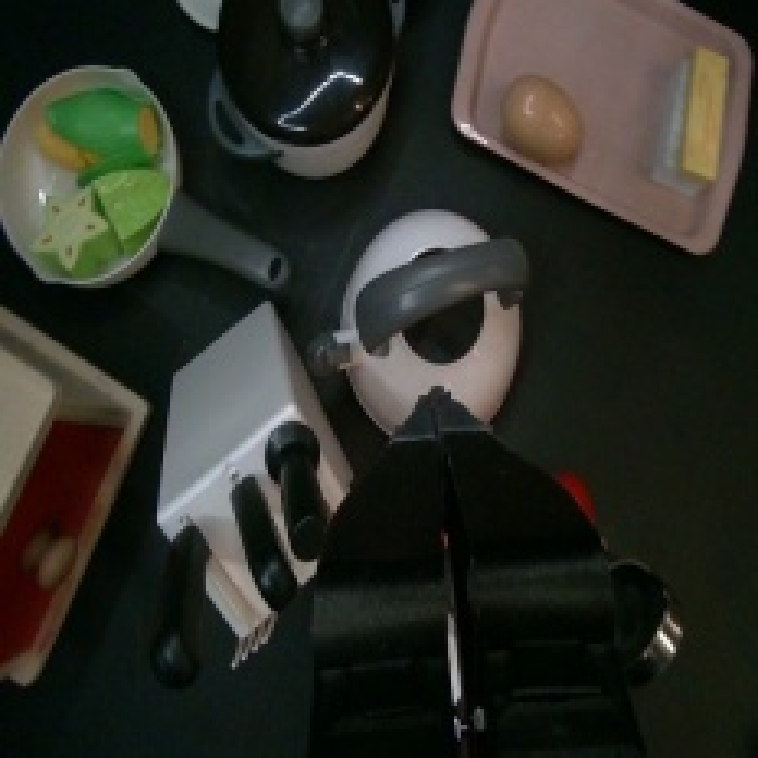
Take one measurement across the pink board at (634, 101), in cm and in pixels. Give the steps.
Actual span ≈ 23.3 cm
Edges: (467, 18), (742, 155)
Span in the image = √((742 - 467)² + (155 - 18)²) = 307 px
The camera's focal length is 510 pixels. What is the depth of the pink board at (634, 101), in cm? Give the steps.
Distance from the camera = focal length × actual span / span in the image = 510 × 23.3 / 307 = 38.7 cm
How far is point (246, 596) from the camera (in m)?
0.238
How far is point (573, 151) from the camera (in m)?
0.386
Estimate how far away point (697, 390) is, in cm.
37.9
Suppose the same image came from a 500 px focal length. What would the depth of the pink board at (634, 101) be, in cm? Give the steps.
Distance from the camera = focal length × actual span / span in the image = 500 × 23.3 / 307 = 37.9 cm
